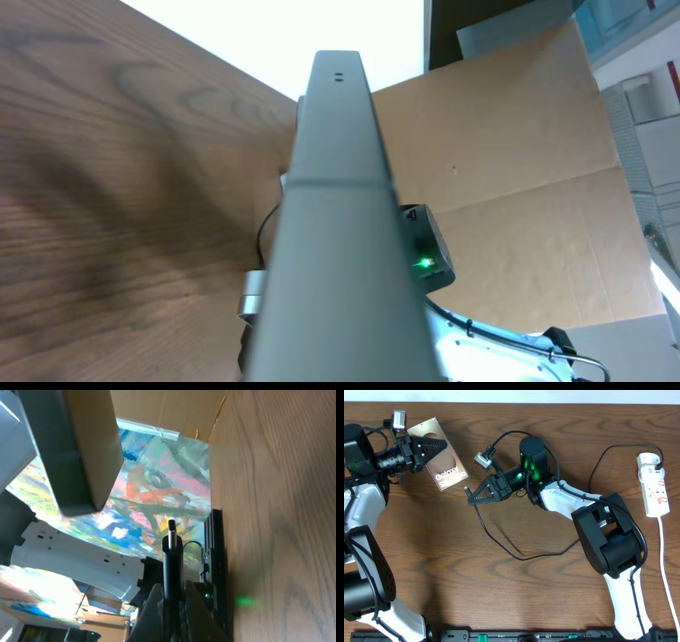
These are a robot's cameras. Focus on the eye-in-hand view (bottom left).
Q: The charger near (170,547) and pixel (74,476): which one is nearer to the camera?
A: pixel (74,476)
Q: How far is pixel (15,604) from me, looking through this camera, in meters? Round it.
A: 3.61
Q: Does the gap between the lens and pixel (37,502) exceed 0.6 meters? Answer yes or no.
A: Yes.
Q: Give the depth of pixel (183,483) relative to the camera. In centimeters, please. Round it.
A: 100
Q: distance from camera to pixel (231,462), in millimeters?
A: 527
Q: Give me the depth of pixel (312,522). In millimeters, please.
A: 246
